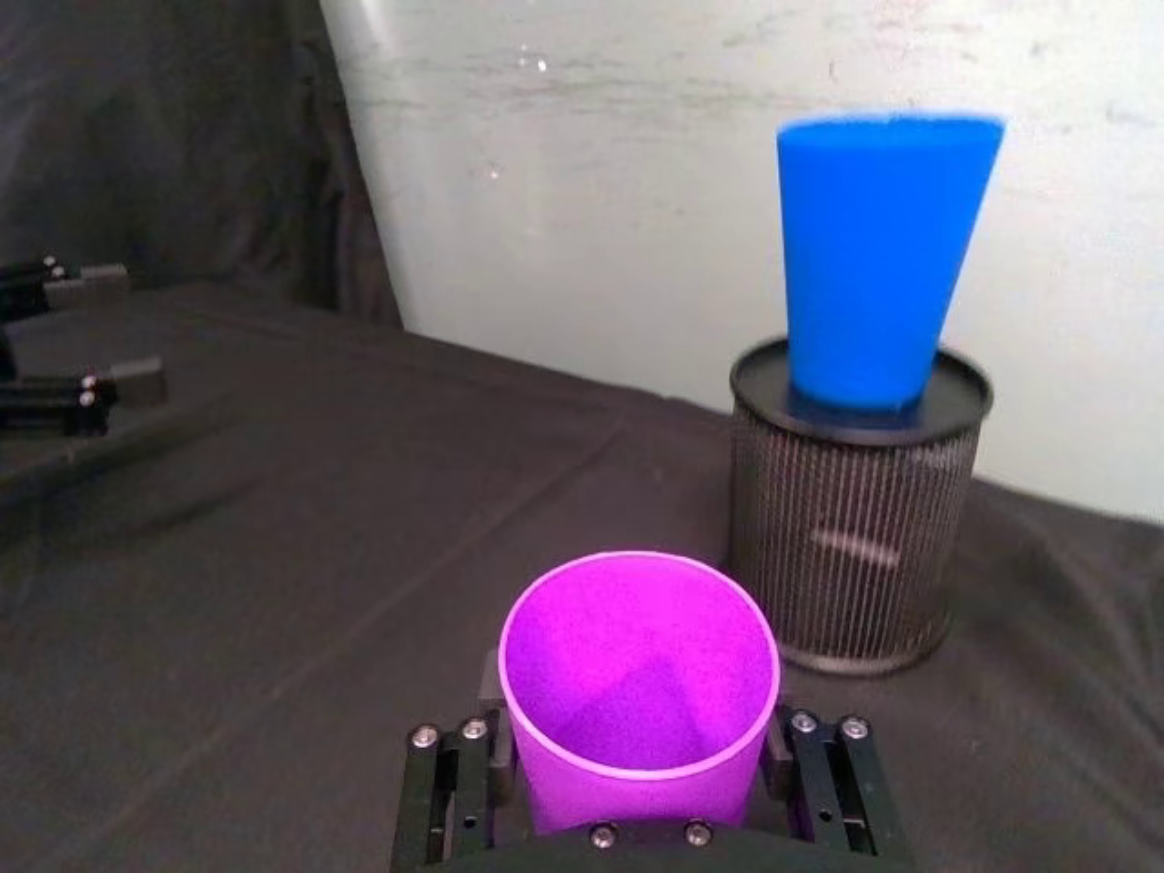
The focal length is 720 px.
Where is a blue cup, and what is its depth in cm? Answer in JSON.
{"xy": [879, 191], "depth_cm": 19.1}
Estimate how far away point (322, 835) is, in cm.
21.5
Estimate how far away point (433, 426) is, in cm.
44.3
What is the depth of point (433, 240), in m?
0.96
